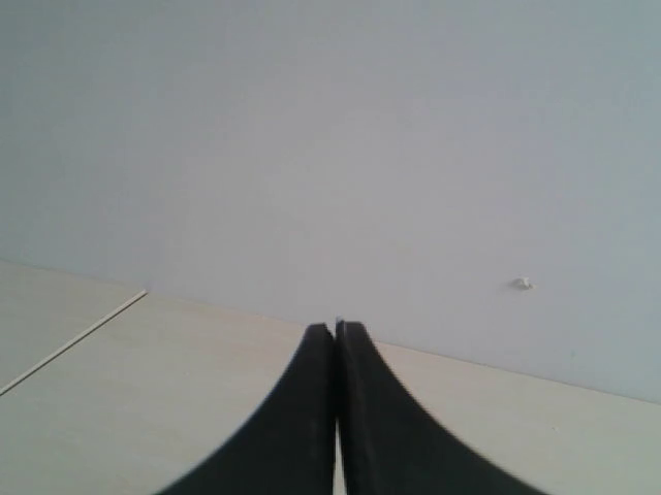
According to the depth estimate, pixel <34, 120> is 0.736 m from the camera.
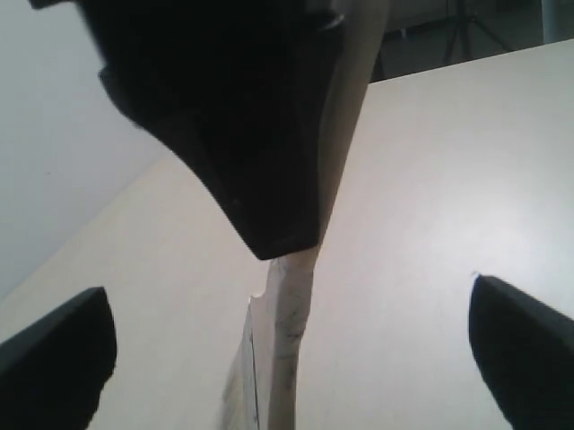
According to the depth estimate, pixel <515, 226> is 0.316 m from the camera.
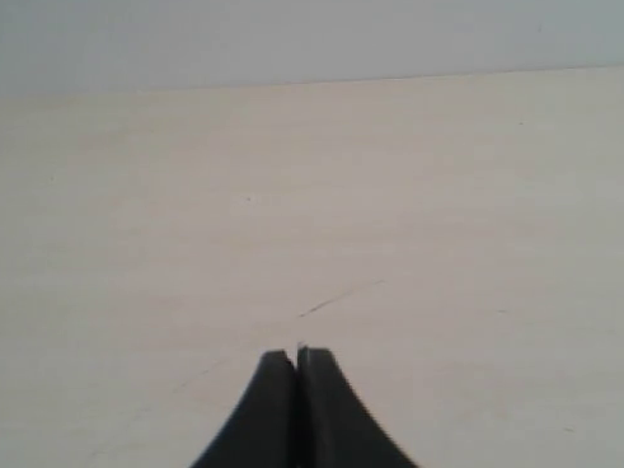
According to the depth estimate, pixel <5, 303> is 0.420 m from the camera.
